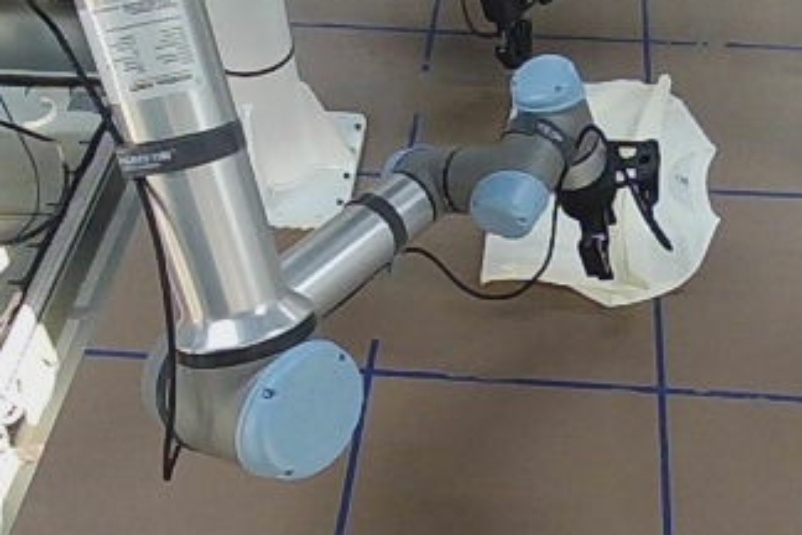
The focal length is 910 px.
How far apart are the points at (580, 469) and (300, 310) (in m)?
0.532
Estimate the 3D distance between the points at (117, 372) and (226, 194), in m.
0.668
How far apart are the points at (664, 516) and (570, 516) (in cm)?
11.6
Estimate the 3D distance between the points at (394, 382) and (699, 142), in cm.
68.6
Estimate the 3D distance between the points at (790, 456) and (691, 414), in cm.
13.6
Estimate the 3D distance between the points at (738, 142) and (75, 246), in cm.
169.3
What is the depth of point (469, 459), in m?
1.171
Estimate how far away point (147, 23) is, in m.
0.611
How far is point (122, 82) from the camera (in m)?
0.628
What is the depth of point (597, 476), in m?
1.159
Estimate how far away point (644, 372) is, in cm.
125.6
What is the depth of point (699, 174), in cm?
147.4
